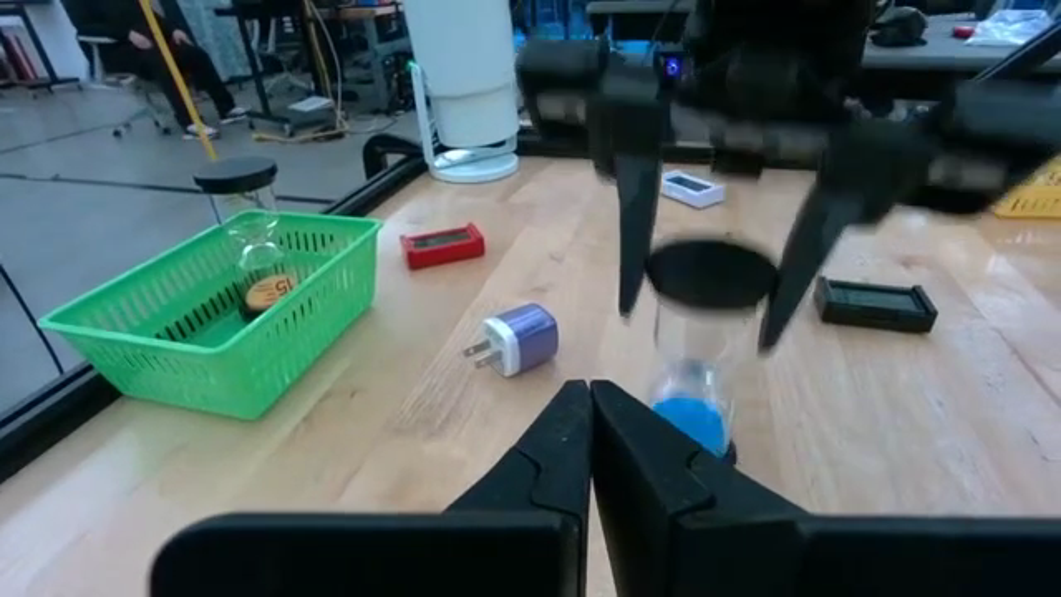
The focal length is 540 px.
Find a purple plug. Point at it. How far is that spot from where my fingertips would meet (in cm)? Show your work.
Where the fingertips would meet: pixel (584, 397), depth ≈ 11.0 cm
Purple plug: pixel (521, 337), depth ≈ 29.1 cm
Forward = object depth − fingertip depth = 29.1 − 11.0 = 18.1 cm
Right of the fingertips ≈ -1.7 cm
Down from the fingertips ≈ -0.1 cm
Straight-line distance = √(forward² + right² + down²) = √(18.1² + (-1.7)² + (-0.1)²) = 18.2 cm
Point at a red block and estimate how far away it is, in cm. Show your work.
Position in the image: (443, 246)
Edge pixels: (403, 254), (483, 238)
Span in the image = √((483 − 403)² + (254 − 238)²) = 82 px
True span ≈ 6.3 cm
Distance from the camera = focal length × true span / span in the image = 540 × 6.3 / 82 = 41.5 cm
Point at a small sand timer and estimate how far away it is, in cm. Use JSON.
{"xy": [697, 339], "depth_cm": 18.6}
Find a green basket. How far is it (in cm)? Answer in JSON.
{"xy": [198, 359], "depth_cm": 24.2}
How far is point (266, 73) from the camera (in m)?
3.860
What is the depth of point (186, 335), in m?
0.331
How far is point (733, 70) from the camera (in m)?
0.189
